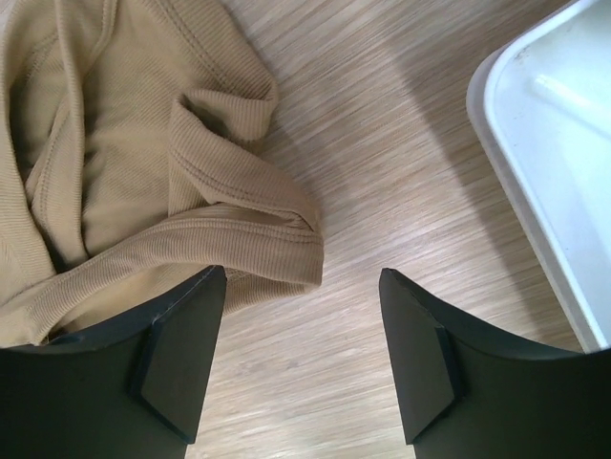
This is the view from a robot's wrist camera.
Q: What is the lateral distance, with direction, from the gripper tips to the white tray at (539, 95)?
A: 8.2 cm to the right
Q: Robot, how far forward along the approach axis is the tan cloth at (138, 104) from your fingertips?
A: 9.0 cm
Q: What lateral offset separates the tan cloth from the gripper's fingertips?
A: 8.4 cm to the left
